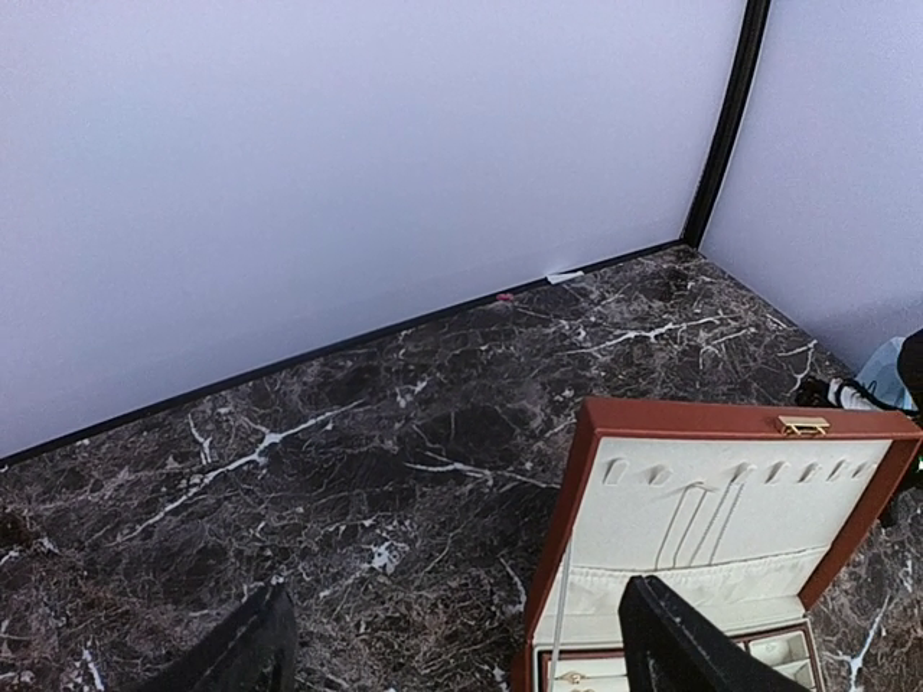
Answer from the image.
Is the cream-lined reddish-brown box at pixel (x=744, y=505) left or right of the robot hand?

right

How far does the arm still need to advance before the fingertips are even with the cream-lined reddish-brown box?

roughly 12.4cm

